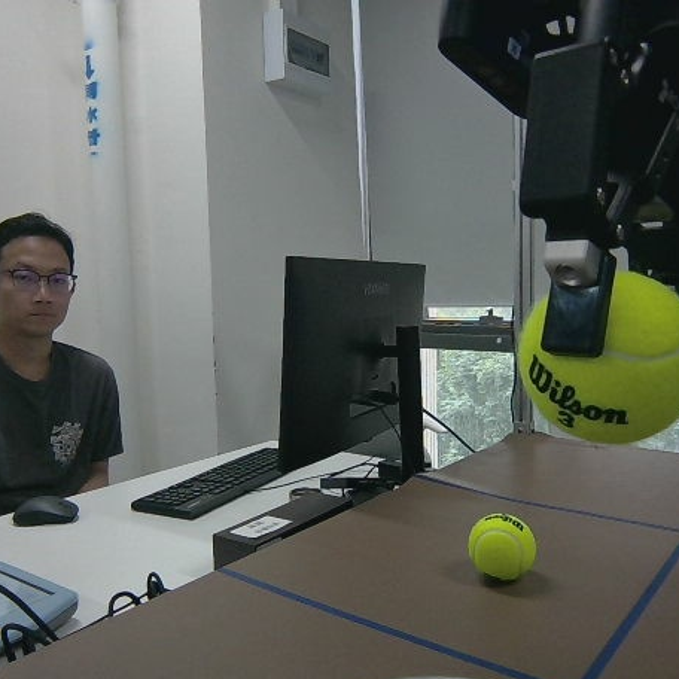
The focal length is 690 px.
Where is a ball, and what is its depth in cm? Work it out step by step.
Pixel: (504, 547)
Edges: (468, 547), (536, 547)
Size in pixels = 536 - 468 = 68 px
Real size ≈ 6.9 cm
Distance = focal length * real size / size in pixels = 690 * 6.9 / 68 = 70.0 cm
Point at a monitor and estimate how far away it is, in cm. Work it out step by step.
Pixel: (352, 378)
Edges: (351, 450), (358, 261)
Size in pixels = sqrt((358 - 351)^2 + (450 - 261)^2) = 189 px
Real size ≈ 32.0 cm
Distance = focal length * real size / size in pixels = 690 * 32.0 / 189 = 116.8 cm
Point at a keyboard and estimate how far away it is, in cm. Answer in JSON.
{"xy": [192, 498], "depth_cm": 125.8}
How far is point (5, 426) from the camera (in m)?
1.457
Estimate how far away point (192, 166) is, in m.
2.204
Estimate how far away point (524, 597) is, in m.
0.674
